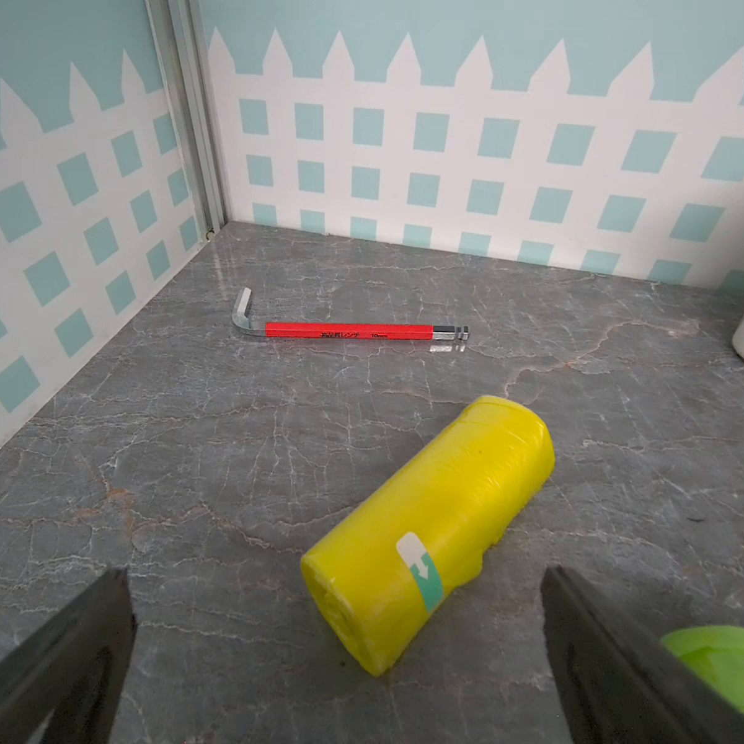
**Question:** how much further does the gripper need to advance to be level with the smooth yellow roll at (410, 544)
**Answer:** 53 mm

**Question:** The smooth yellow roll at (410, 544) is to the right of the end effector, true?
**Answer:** Yep

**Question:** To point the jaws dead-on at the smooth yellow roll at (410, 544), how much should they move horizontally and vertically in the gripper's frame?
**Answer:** 31 mm to the right / 45 mm down

